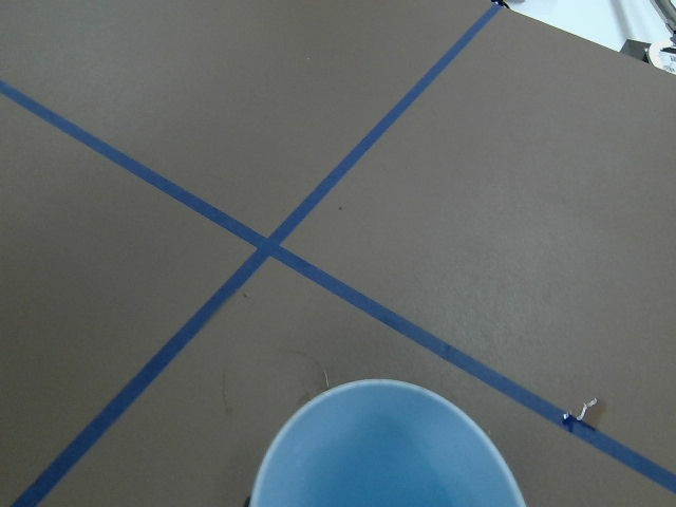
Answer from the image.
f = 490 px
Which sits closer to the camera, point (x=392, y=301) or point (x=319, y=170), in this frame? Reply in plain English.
Closer: point (x=392, y=301)
